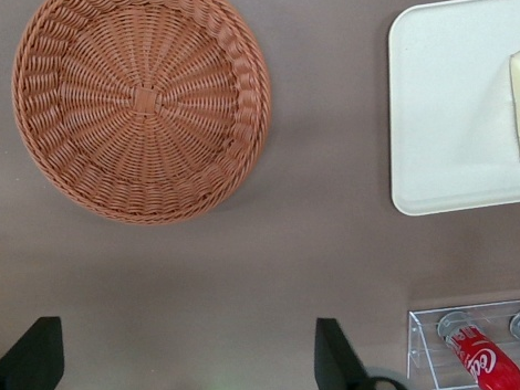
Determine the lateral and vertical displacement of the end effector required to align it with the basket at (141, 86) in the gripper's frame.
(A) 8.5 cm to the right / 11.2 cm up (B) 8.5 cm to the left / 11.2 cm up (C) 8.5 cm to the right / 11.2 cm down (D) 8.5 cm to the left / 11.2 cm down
(B) 8.5 cm to the left / 11.2 cm up
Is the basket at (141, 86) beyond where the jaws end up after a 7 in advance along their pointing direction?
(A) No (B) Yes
(B) Yes
